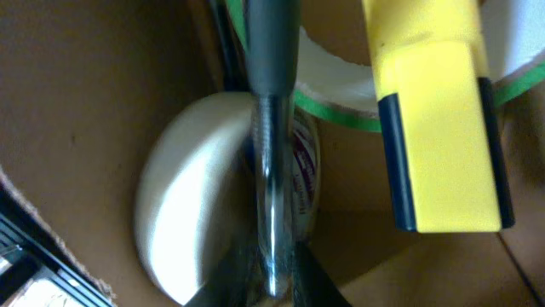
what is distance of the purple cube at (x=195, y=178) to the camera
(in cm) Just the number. no purple cube in this image
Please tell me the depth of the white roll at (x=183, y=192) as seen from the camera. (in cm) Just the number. 8.3
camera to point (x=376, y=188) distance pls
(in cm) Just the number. 15.2
